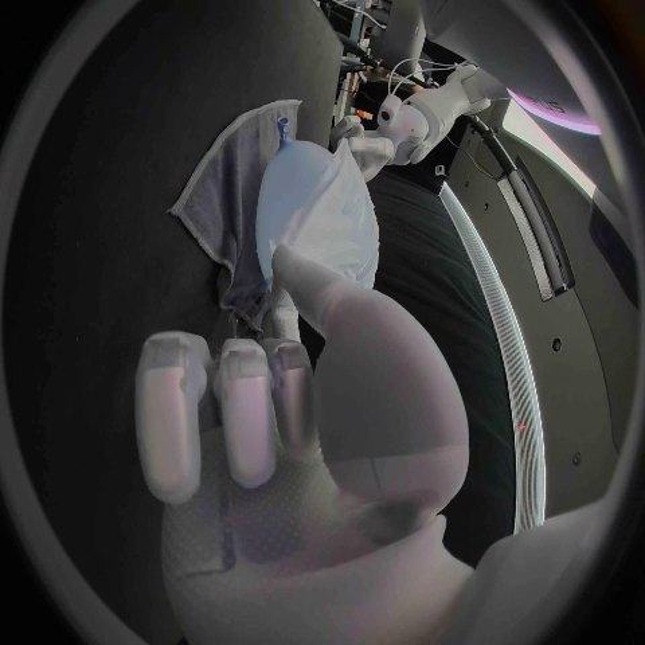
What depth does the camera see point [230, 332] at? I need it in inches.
9.2 inches

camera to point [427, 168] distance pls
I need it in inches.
70.7 inches

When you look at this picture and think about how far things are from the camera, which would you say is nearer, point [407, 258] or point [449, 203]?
point [407, 258]

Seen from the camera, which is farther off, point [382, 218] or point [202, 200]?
point [382, 218]

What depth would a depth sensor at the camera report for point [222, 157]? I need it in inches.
5.1 inches

